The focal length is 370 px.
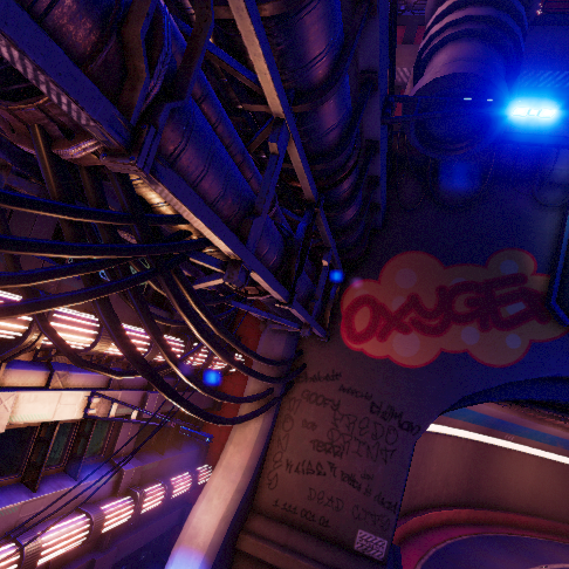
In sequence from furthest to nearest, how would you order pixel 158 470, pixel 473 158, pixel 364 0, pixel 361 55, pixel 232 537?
1. pixel 473 158
2. pixel 158 470
3. pixel 232 537
4. pixel 361 55
5. pixel 364 0

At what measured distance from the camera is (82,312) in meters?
8.00

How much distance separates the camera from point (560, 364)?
440 inches

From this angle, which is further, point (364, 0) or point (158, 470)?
point (158, 470)

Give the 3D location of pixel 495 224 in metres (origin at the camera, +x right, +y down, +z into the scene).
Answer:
(7.07, -1.94, 12.83)

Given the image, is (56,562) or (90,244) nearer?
(90,244)

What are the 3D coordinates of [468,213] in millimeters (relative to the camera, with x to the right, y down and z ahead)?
(6314, -2347, 13162)

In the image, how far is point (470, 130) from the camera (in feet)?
36.0

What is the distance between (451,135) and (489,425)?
33623 mm

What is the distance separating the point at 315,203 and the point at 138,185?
450 centimetres

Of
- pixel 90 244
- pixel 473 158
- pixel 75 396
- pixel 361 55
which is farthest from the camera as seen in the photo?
pixel 473 158

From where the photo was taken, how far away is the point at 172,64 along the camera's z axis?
3598 mm

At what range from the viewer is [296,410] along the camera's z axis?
12.7 m

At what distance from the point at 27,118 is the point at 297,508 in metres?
12.6

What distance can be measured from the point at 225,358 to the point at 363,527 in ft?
28.2

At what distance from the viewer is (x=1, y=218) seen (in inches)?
152

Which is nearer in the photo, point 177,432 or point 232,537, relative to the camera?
point 232,537

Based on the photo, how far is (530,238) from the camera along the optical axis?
40.8ft

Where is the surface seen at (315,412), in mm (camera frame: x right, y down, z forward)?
(1063, 4464, 12531)

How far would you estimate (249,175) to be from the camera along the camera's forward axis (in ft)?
23.5

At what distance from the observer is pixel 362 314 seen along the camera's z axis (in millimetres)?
13089

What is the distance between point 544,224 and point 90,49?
13747 mm

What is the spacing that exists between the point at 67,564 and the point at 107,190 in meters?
9.52
